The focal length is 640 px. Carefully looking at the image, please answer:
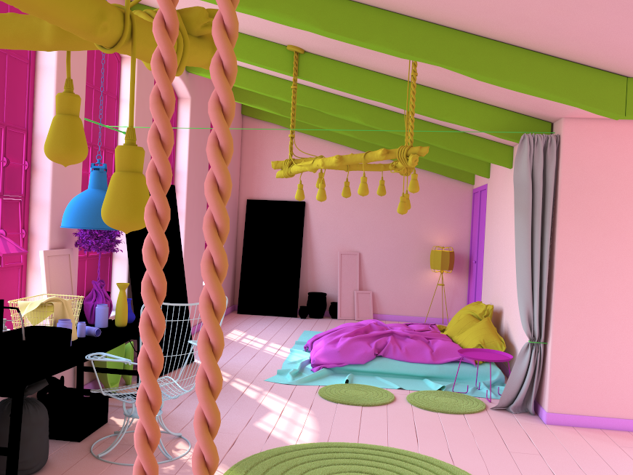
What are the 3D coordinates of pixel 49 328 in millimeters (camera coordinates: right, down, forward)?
(-1936, 658, 4631)

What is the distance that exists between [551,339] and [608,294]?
0.68m

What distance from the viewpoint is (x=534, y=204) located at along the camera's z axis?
248 inches

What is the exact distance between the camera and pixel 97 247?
223 inches

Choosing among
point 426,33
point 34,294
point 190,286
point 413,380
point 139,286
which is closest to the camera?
point 426,33

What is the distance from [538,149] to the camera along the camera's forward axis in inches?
247

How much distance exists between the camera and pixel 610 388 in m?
6.18

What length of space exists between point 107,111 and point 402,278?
22.8 ft

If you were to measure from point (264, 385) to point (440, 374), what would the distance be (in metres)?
2.14

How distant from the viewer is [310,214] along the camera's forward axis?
12507 millimetres

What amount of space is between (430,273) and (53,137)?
11169 mm

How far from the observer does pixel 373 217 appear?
12.4m

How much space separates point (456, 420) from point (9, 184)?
14.9 ft

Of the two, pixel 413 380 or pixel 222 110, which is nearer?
pixel 222 110

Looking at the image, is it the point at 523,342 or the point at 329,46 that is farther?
the point at 523,342

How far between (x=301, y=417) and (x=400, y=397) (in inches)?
54.2

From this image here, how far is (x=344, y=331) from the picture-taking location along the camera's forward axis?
8.74m

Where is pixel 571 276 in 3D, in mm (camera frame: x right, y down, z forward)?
(2426, 366, 6196)

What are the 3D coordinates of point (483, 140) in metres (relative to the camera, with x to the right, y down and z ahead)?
(2.20, -1.27, 8.53)

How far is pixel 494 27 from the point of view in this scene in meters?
4.33

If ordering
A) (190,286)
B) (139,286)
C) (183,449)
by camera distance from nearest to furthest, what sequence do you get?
(183,449) < (139,286) < (190,286)

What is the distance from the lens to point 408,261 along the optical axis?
12.3 meters
